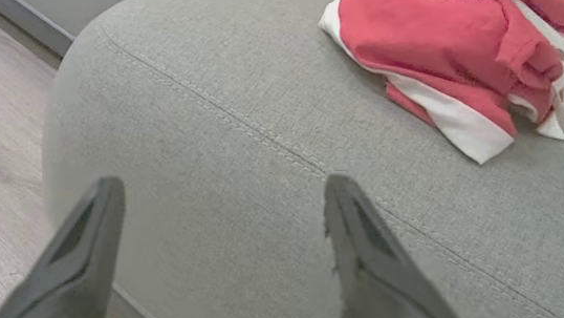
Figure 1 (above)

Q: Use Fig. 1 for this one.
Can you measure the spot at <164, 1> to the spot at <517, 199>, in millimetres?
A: 326 millimetres
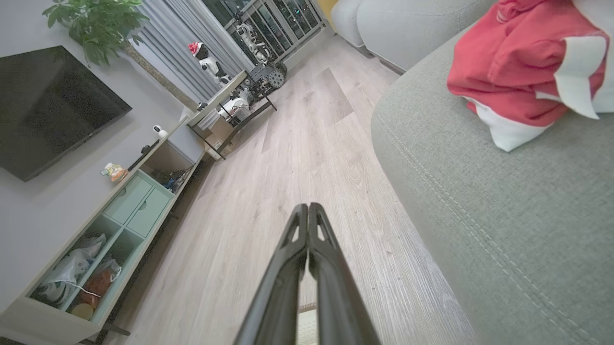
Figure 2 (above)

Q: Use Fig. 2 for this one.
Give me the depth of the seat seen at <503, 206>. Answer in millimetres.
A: 202 millimetres
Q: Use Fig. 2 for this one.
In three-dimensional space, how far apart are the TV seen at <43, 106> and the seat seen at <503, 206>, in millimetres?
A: 2540 millimetres
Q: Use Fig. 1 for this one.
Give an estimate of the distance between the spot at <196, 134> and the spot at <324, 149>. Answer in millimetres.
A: 92 millimetres
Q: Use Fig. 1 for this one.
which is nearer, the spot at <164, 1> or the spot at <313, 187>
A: The spot at <313, 187>
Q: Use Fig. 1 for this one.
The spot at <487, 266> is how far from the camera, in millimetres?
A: 315 millimetres
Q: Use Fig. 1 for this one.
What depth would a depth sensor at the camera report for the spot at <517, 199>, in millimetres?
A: 341 millimetres
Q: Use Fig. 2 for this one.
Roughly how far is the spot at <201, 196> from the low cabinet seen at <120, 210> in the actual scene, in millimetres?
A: 621 millimetres
